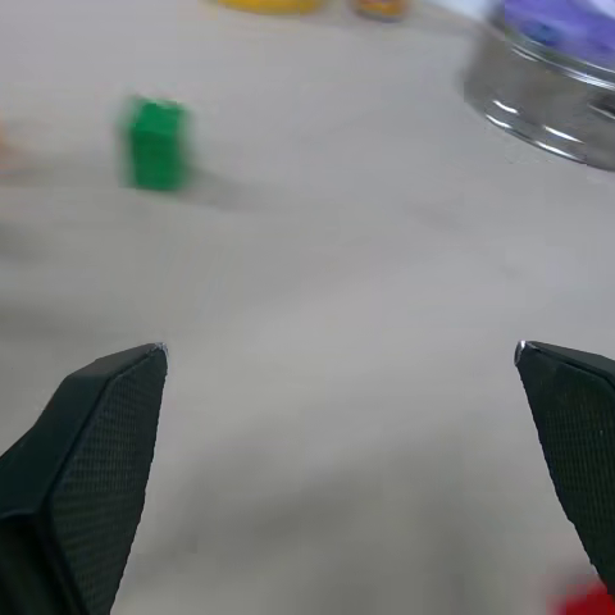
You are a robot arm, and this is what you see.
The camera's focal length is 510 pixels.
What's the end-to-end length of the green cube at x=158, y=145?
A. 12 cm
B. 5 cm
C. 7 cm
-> B
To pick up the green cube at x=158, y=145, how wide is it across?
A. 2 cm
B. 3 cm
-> B
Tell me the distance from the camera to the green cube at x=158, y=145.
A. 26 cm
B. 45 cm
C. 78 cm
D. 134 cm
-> A
